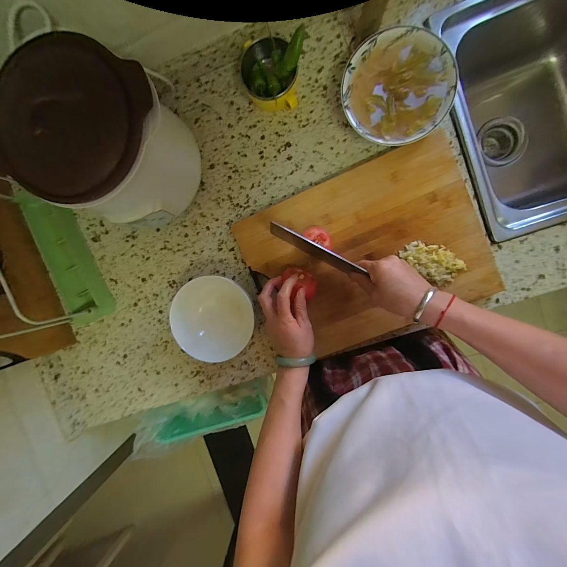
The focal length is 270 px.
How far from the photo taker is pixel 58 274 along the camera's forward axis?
0.540 metres

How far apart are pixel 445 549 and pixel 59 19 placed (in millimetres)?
651

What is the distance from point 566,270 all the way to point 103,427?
998mm

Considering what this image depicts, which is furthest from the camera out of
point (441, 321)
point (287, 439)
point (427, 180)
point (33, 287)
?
point (33, 287)

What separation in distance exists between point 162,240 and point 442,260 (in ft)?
1.705

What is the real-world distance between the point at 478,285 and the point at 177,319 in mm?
525

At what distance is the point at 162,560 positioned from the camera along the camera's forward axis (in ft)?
5.370

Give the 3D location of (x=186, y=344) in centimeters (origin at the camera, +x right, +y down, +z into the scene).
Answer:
(-17.5, 11.1, 47.9)

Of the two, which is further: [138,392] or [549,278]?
[138,392]

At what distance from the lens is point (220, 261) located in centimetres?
52.2

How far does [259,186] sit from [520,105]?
71.8 cm

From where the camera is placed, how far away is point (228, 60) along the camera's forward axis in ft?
1.546

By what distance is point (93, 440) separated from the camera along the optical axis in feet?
1.953

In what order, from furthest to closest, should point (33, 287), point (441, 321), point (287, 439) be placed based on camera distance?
1. point (33, 287)
2. point (287, 439)
3. point (441, 321)

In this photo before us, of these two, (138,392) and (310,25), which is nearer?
(310,25)

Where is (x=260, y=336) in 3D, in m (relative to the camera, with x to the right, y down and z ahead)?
(-0.046, 0.105, 0.525)

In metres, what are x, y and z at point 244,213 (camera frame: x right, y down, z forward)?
(-0.076, -0.135, 0.512)

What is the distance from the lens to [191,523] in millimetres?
1756

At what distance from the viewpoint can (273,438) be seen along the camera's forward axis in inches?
14.74

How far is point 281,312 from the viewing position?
1.317 feet

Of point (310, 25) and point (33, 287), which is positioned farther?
point (33, 287)

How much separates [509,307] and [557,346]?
130.6 centimetres

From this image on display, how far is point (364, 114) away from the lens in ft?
1.424
